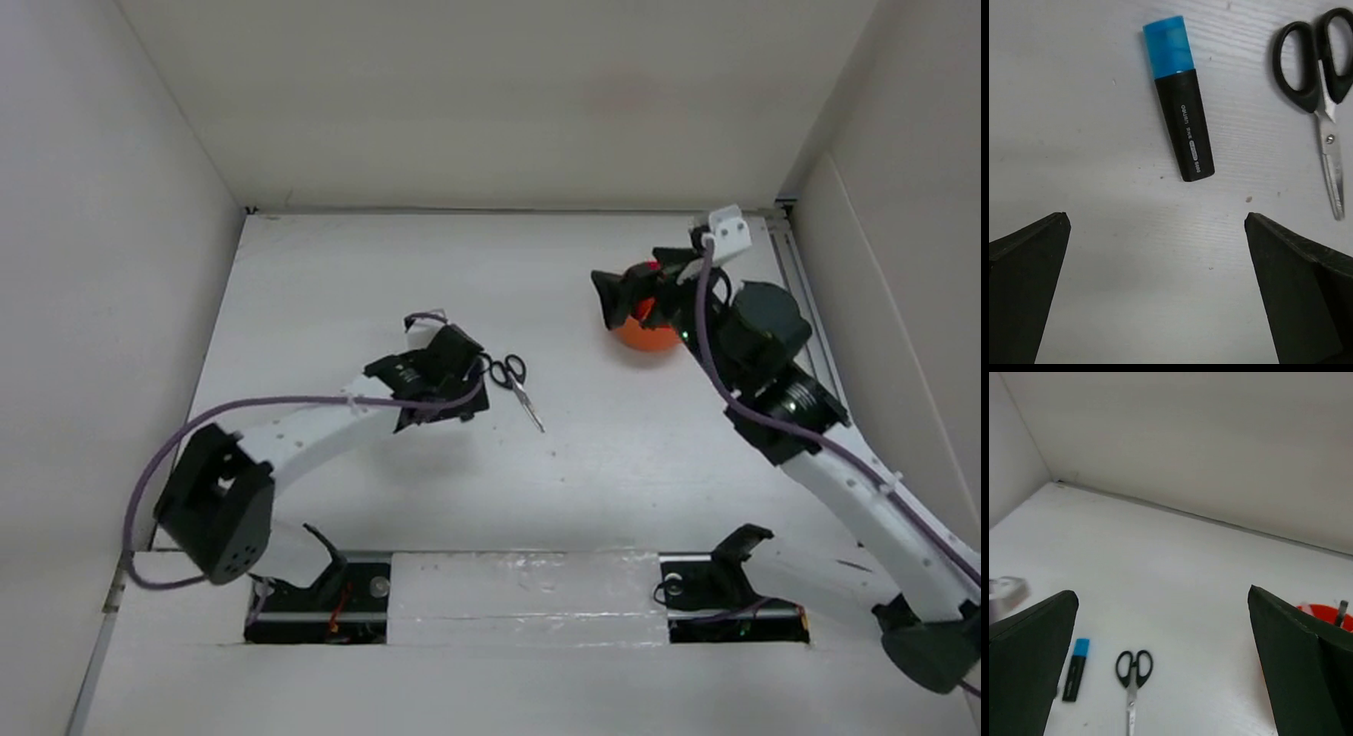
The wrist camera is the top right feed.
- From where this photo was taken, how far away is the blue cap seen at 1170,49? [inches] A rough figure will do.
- 7 in
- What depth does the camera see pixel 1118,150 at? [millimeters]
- 207 mm
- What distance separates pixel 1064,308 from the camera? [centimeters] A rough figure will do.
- 23 cm
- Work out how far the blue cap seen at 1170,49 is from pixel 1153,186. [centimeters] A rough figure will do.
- 9 cm
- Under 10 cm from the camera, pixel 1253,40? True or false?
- false
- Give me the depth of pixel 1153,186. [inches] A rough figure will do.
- 9 in
